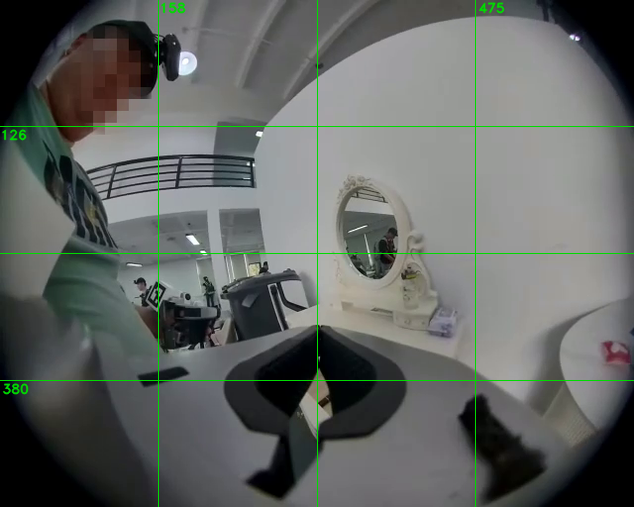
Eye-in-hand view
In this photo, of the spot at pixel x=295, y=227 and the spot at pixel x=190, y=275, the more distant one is the spot at pixel x=190, y=275.
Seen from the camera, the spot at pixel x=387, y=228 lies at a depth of 0.78 m.
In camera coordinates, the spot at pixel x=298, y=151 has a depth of 1.39 m.
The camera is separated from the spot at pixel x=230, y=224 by 3.49 m.
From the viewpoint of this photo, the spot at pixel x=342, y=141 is 0.91 m away.
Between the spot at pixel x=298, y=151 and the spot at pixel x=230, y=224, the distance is 2.98 m.
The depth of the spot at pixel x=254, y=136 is 3.87 m.
